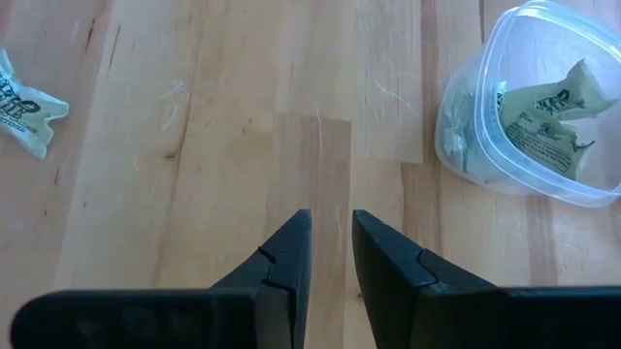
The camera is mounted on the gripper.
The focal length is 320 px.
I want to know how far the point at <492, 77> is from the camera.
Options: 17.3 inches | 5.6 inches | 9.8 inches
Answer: 5.6 inches
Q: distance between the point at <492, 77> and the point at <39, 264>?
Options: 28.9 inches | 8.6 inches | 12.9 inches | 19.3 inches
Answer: 8.6 inches
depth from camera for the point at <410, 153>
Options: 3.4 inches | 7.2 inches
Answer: 7.2 inches
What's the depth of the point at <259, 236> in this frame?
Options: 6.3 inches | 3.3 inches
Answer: 6.3 inches
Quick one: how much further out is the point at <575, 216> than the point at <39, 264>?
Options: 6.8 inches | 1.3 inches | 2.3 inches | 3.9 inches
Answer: 2.3 inches
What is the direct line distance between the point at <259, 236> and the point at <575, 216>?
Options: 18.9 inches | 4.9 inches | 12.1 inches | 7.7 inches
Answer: 7.7 inches
